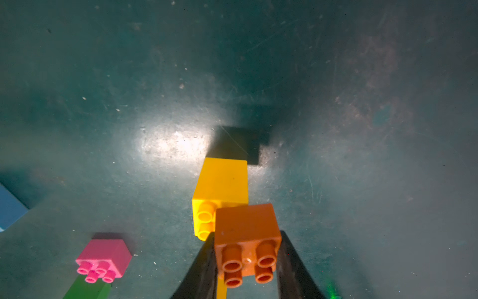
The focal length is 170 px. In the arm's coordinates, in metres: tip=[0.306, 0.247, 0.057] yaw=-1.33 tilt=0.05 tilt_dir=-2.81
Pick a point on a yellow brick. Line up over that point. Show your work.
Yellow brick: at (221, 188)
Where the gripper would land: (242, 243)
Offset right in the image ≈ -0.012 m
Offset up in the image ≈ 0.022 m
Image right, in the arm's axes = (cos(yaw), sin(yaw)) = (cos(-1.33), sin(-1.33)) = (0.238, -0.971)
Image up, in the arm's axes = (-sin(yaw), cos(yaw)) = (0.971, 0.238)
Move = offset right * image right + offset up * image up = -0.012 * (0.238, -0.971) + 0.022 * (0.971, 0.238) = (0.019, 0.017) m
New position = tip + move = (0.306, 0.247) + (0.019, 0.017) = (0.325, 0.264) m
Length of the move = sqrt(0.019^2 + 0.017^2) = 0.025 m
Lined up to begin with (within 0.02 m)? 0.025 >= 0.02, so no
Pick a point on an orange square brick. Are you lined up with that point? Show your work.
Orange square brick: at (248, 238)
Where the gripper would land: (242, 243)
Offset right in the image ≈ 0.003 m
Offset up in the image ≈ 0.024 m
Image right, in the arm's axes = (cos(yaw), sin(yaw)) = (cos(-1.33), sin(-1.33)) = (0.238, -0.971)
Image up, in the arm's axes = (-sin(yaw), cos(yaw)) = (0.971, 0.238)
Move = offset right * image right + offset up * image up = 0.003 * (0.238, -0.971) + 0.024 * (0.971, 0.238) = (0.024, 0.003) m
New position = tip + move = (0.306, 0.247) + (0.024, 0.003) = (0.330, 0.250) m
Length of the move = sqrt(0.024^2 + 0.003^2) = 0.024 m
Lined up (within 0.02 m)? 0.024 >= 0.02, so no
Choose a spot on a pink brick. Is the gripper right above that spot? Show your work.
Pink brick: at (103, 260)
Where the gripper would land: (242, 243)
Offset right in the image ≈ -0.128 m
Offset up in the image ≈ -0.070 m
Image right, in the arm's axes = (cos(yaw), sin(yaw)) = (cos(-1.33), sin(-1.33)) = (0.238, -0.971)
Image up, in the arm's axes = (-sin(yaw), cos(yaw)) = (0.971, 0.238)
Move = offset right * image right + offset up * image up = -0.128 * (0.238, -0.971) + (-0.070) * (0.971, 0.238) = (-0.098, 0.108) m
New position = tip + move = (0.306, 0.247) + (-0.098, 0.108) = (0.208, 0.355) m
Length of the move = sqrt((-0.098)^2 + 0.108^2) = 0.146 m
Lined up (within 0.02 m)? 0.146 >= 0.02, so no
